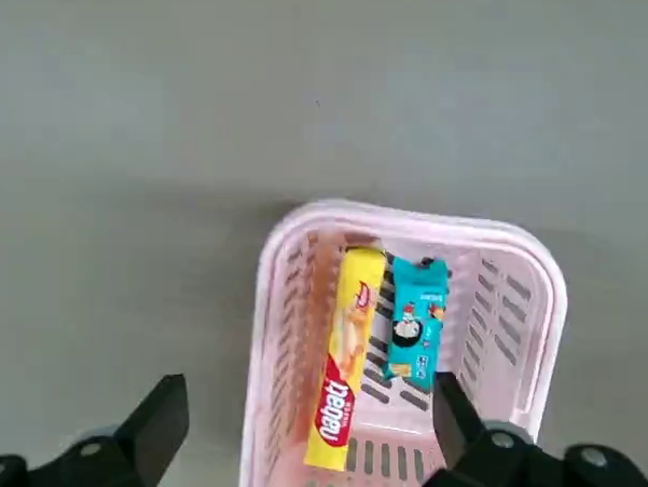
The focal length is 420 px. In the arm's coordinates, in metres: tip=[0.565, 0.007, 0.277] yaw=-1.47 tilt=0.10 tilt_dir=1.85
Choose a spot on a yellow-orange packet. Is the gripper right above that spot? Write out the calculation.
Yellow-orange packet: pixel (344, 374)
Where the gripper would land: (348, 269)
Offset right in the image ≈ -0.004 m
Offset up in the image ≈ -0.087 m
Image right, in the arm's axes = (cos(yaw), sin(yaw)) = (cos(-1.47), sin(-1.47)) = (0.101, -0.995)
Image up, in the arm's axes = (-sin(yaw), cos(yaw)) = (0.995, 0.101)
Move = offset right · image right + offset up · image up = -0.004 · (0.101, -0.995) + (-0.087) · (0.995, 0.101) = (-0.087, -0.005) m
New position = tip + move = (0.565, 0.007) + (-0.087, -0.005) = (0.478, 0.002) m
Distance to move = √((-0.087)² + (-0.005)²) = 0.087 m
Lined up (within 0.02 m)? 0.087 ≥ 0.02, so no
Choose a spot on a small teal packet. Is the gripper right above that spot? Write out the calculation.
Small teal packet: pixel (415, 321)
Where the gripper would land: (348, 269)
Offset right in the image ≈ 0.058 m
Offset up in the image ≈ -0.062 m
Image right, in the arm's axes = (cos(yaw), sin(yaw)) = (cos(-1.47), sin(-1.47)) = (0.101, -0.995)
Image up, in the arm's axes = (-sin(yaw), cos(yaw)) = (0.995, 0.101)
Move = offset right · image right + offset up · image up = 0.058 · (0.101, -0.995) + (-0.062) · (0.995, 0.101) = (-0.056, -0.064) m
New position = tip + move = (0.565, 0.007) + (-0.056, -0.064) = (0.509, -0.057) m
Distance to move = √((-0.056)² + (-0.064)²) = 0.085 m
Lined up (within 0.02 m)? 0.085 ≥ 0.02, so no
